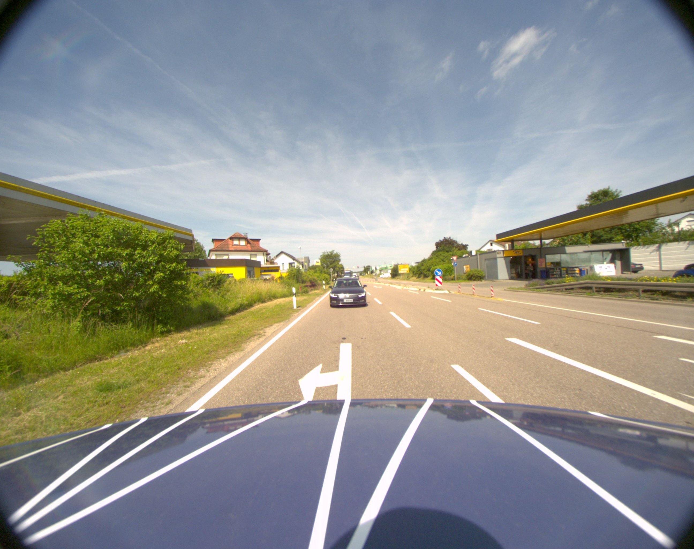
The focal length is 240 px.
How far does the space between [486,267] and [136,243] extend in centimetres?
3278

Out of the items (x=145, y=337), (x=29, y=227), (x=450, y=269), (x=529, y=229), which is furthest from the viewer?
(x=450, y=269)

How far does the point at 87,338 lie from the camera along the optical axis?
5.62 meters

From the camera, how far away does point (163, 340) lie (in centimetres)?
685

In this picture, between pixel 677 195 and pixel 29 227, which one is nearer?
pixel 677 195

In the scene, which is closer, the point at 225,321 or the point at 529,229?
the point at 225,321

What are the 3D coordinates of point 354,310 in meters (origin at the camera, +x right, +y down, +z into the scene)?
(0.31, 1.57, 11.42)

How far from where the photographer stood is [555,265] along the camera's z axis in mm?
31945

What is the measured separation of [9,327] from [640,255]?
49.4 metres

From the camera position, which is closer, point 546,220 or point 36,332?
point 36,332

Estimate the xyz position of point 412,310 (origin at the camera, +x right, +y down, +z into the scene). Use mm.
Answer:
(2918, 1495, 11058)

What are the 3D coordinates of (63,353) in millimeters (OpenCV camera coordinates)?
(-5821, 1557, 4976)

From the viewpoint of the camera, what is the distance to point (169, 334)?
711 centimetres

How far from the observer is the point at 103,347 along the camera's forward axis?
17.6ft

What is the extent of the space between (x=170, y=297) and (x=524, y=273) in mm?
32157

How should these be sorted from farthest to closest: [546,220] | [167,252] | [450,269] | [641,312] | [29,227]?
[450,269]
[546,220]
[29,227]
[641,312]
[167,252]

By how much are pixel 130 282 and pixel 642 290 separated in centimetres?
1890

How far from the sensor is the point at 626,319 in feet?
25.7

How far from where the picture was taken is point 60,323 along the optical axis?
5466 millimetres

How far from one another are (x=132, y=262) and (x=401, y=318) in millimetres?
8430

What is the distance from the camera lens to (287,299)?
18505 mm

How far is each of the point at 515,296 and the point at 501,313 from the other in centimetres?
734

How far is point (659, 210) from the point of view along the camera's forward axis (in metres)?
15.7
